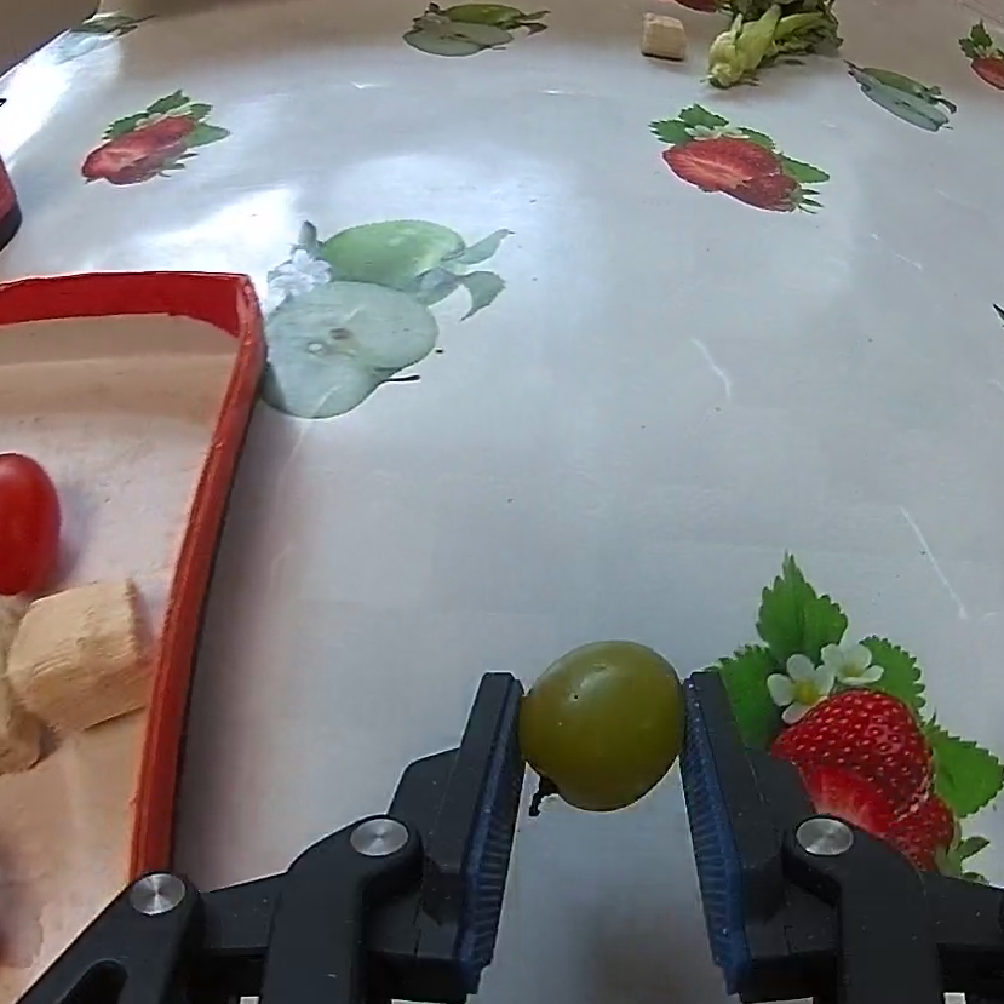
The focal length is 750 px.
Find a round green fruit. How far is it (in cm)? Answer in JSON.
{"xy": [600, 724], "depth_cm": 10.7}
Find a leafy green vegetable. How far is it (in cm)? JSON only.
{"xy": [763, 35], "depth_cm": 34.4}
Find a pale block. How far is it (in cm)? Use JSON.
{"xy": [663, 35], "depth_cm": 35.0}
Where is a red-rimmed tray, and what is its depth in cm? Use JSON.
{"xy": [200, 556], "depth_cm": 14.3}
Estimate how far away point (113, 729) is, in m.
0.135
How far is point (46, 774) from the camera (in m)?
0.125
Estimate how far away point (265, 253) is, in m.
0.229
